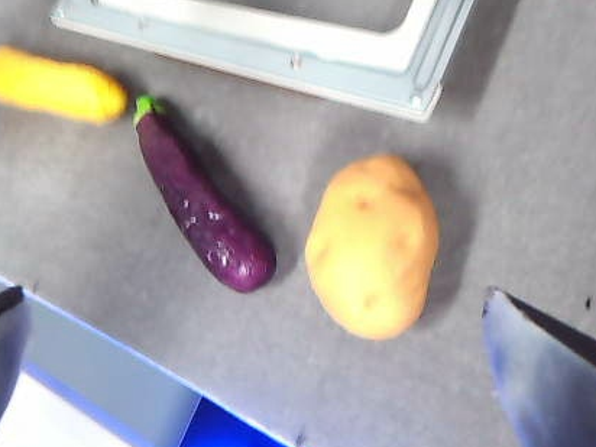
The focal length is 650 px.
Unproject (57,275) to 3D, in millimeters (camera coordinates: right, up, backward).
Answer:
(-169, -37, -454)

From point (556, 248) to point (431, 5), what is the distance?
143 millimetres

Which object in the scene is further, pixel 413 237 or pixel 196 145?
pixel 196 145

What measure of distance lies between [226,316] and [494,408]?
15.7cm

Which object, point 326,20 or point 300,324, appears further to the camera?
point 326,20

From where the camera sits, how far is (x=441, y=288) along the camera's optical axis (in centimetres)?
35.7

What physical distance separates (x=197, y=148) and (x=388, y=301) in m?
0.18

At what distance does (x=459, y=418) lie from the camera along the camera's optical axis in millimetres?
341

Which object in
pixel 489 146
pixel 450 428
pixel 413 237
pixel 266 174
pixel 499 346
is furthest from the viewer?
pixel 266 174

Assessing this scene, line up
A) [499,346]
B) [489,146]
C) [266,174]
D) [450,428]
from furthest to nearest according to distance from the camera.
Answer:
[266,174] > [489,146] > [450,428] > [499,346]

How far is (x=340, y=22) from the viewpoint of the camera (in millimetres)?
417

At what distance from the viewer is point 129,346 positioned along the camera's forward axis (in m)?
0.42

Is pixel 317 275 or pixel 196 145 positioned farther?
pixel 196 145

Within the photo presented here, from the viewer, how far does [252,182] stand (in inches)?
16.29

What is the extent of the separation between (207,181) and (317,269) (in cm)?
10.4

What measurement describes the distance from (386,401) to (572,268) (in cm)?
11.6

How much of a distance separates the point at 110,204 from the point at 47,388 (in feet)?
0.43

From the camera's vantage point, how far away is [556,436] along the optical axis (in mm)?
113

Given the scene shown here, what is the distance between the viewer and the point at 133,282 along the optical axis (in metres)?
0.43

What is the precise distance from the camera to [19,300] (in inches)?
4.75

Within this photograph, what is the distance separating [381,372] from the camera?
360 millimetres

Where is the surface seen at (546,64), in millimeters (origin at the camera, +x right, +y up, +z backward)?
(136, 88, -362)

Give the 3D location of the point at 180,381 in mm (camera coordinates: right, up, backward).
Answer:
(-72, -97, -405)
